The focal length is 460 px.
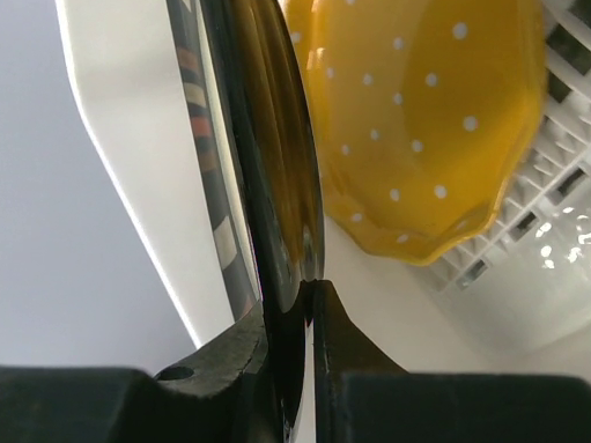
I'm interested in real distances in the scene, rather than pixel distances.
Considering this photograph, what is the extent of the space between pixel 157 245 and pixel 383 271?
161 mm

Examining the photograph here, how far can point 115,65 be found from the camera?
322 mm

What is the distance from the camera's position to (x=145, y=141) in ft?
1.09

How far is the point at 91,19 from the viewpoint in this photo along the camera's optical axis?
29.2 centimetres

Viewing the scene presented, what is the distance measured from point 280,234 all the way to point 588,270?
19.5 cm

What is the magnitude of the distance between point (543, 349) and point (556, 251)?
0.219 feet

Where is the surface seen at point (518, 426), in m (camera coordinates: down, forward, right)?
(0.014, 0.030, 0.015)

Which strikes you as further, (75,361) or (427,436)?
(75,361)

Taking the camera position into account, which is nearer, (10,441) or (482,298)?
(10,441)

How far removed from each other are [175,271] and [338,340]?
21.7cm

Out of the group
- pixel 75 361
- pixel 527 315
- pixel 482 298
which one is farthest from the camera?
pixel 75 361

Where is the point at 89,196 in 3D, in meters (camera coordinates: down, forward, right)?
(-0.028, 0.518, -0.230)

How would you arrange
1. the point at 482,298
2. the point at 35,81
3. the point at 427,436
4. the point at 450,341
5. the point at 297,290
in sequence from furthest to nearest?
the point at 35,81, the point at 450,341, the point at 482,298, the point at 297,290, the point at 427,436

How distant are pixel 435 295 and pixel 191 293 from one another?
0.569 feet

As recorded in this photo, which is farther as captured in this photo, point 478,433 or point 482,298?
point 482,298

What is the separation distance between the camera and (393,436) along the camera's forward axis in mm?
30

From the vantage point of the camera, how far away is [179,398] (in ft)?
0.13

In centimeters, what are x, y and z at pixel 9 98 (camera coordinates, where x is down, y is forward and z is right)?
(-10.1, 38.4, -23.5)

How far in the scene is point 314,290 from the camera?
127 mm

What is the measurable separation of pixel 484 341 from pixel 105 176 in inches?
16.47

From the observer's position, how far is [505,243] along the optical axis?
265 mm

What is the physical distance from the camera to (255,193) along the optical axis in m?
0.11

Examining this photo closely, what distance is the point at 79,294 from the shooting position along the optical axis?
2.129ft
